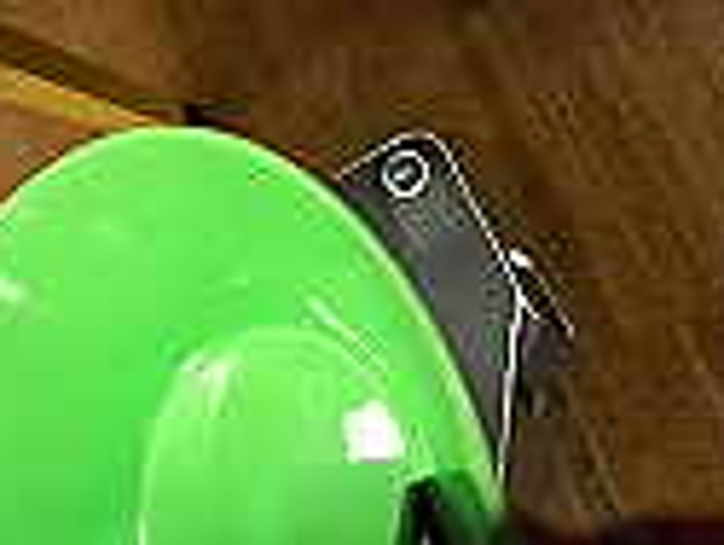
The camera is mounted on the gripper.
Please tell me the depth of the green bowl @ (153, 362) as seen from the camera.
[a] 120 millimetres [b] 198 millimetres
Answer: b
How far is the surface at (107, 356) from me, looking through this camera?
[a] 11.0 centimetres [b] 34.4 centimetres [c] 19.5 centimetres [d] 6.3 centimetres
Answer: c
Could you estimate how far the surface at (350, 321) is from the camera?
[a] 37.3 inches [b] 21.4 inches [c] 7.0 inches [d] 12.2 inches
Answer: c
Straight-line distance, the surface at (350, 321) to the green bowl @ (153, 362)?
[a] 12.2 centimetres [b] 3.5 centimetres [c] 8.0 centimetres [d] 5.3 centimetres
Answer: c
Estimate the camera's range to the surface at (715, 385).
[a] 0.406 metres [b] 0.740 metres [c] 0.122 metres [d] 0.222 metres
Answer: b
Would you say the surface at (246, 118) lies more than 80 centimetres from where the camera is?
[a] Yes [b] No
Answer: a
